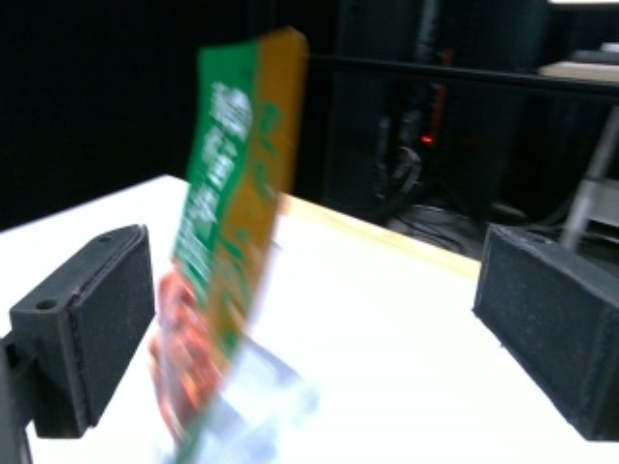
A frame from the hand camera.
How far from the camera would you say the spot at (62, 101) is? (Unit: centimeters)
115 cm
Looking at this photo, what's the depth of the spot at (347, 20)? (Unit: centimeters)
137 cm
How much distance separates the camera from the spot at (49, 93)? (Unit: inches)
44 in
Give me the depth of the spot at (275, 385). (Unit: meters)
0.30 m
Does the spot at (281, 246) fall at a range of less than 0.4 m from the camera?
no
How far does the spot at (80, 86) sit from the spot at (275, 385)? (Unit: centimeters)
121 cm
